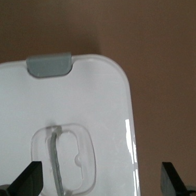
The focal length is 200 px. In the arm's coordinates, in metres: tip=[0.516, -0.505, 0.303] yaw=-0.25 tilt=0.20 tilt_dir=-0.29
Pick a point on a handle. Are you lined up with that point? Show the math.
Handle: at (55, 165)
Where the gripper would land: (88, 127)
Error right in the picture ≈ -0.051 m
Error up in the picture ≈ -0.051 m
Picture right, in the arm's axes = (cos(yaw), sin(yaw)) = (cos(-0.25), sin(-0.25)) = (0.969, -0.247)
Picture up, in the arm's axes = (-sin(yaw), cos(yaw)) = (0.247, 0.969)
Move = error right · picture right + error up · picture up = -0.051 · (0.969, -0.247) + (-0.051) · (0.247, 0.969) = (-0.062, -0.037) m
New position = tip + move = (0.516, -0.505) + (-0.062, -0.037) = (0.454, -0.542) m
Length of the move = √((-0.062)² + (-0.037)²) = 0.072 m
Lined up (within 0.02 m)? 0.072 ≥ 0.02, so no
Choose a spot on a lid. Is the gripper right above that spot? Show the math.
Lid: at (9, 104)
Where the gripper would land: (88, 127)
Error right in the picture ≈ -0.113 m
Error up in the picture ≈ 0.041 m
Picture right, in the arm's axes = (cos(yaw), sin(yaw)) = (cos(-0.25), sin(-0.25)) = (0.969, -0.247)
Picture up, in the arm's axes = (-sin(yaw), cos(yaw)) = (0.247, 0.969)
Move = error right · picture right + error up · picture up = -0.113 · (0.969, -0.247) + 0.041 · (0.247, 0.969) = (-0.099, 0.068) m
New position = tip + move = (0.516, -0.505) + (-0.099, 0.068) = (0.417, -0.437) m
Length of the move = √((-0.099)² + 0.068²) = 0.120 m
Lined up (within 0.02 m)? 0.120 ≥ 0.02, so no
